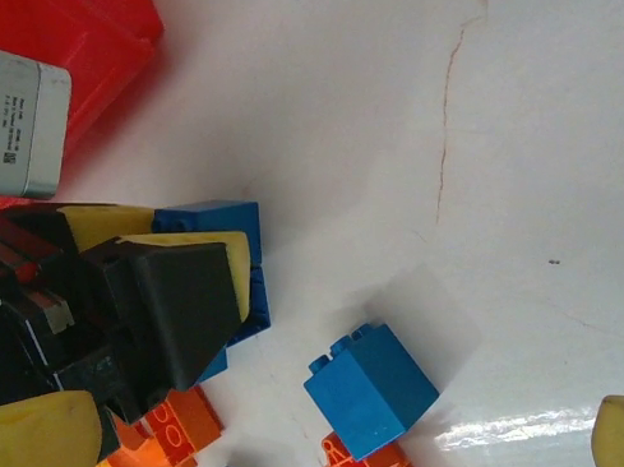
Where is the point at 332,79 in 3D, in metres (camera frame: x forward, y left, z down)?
(0.213, -0.009, -0.065)

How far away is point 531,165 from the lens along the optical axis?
17.1 cm

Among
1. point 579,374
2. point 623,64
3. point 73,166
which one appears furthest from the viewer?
point 73,166

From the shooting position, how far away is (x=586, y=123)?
0.158 meters

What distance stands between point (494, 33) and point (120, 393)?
17.9 centimetres

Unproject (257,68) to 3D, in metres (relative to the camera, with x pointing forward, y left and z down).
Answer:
(0.237, 0.025, -0.077)

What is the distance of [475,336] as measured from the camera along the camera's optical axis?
7.62 inches

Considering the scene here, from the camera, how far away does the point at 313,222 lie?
0.232 meters

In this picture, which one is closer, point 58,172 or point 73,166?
point 58,172

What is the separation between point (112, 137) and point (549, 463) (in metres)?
0.289

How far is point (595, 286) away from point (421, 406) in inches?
3.13

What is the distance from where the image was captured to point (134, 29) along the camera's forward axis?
24.9 centimetres

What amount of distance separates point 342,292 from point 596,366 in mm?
106

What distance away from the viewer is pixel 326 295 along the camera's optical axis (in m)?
0.235

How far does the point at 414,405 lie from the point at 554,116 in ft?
0.388

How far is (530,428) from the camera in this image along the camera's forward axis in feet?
0.610

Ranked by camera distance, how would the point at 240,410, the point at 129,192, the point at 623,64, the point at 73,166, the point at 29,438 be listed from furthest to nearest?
1. the point at 73,166
2. the point at 129,192
3. the point at 240,410
4. the point at 623,64
5. the point at 29,438

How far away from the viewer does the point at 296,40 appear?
0.221 m

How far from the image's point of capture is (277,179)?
0.789 feet

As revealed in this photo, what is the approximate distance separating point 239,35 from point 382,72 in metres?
0.080

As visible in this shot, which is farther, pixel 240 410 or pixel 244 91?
pixel 240 410

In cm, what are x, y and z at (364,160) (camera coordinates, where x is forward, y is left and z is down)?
(21.1, -2.2, -3.1)

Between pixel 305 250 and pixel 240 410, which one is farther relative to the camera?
pixel 240 410
